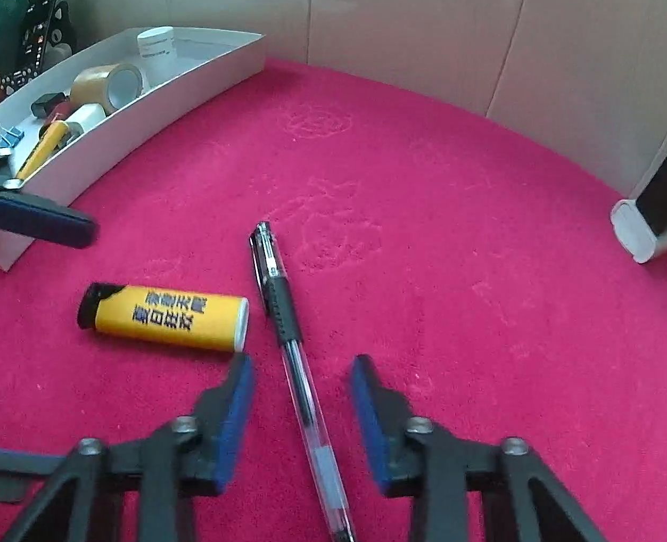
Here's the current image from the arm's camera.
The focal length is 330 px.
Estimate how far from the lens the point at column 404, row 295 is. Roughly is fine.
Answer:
The depth is 15 centimeters.
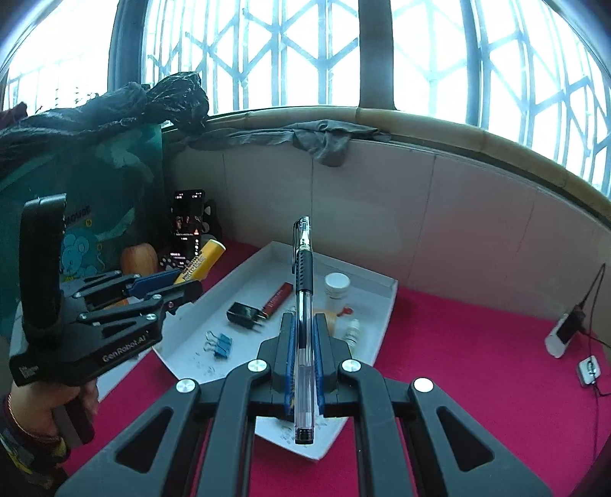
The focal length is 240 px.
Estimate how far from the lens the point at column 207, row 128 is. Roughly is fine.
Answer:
The depth is 42 centimeters.
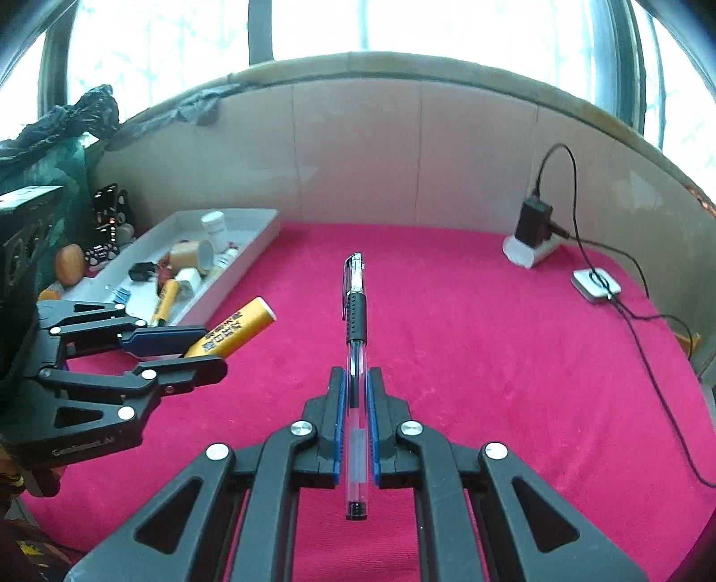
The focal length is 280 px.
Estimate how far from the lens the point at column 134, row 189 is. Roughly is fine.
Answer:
The depth is 44 centimeters.
